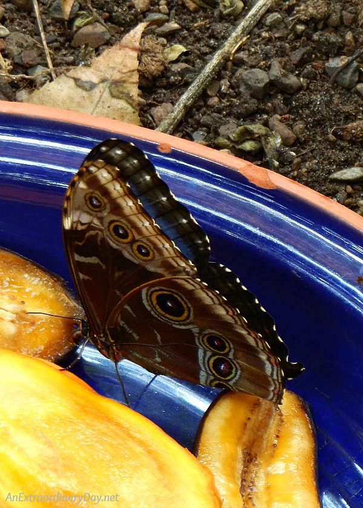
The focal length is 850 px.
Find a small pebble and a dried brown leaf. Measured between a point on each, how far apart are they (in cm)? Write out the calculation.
Small pebble: at (91, 36), depth: about 41.4 cm
Dried brown leaf: at (100, 83), depth: about 36.9 cm
Gap across the image: about 3.3 cm
Depth gap = 41.4 - 36.9 = 4.5 cm
Total distance = sqrt(gap across the image^2 + depth gap^2) = sqrt(3.3^2 + 4.5^2) = 5.6 cm
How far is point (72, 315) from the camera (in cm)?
33.6
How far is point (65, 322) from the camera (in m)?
0.334
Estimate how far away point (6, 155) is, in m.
0.331
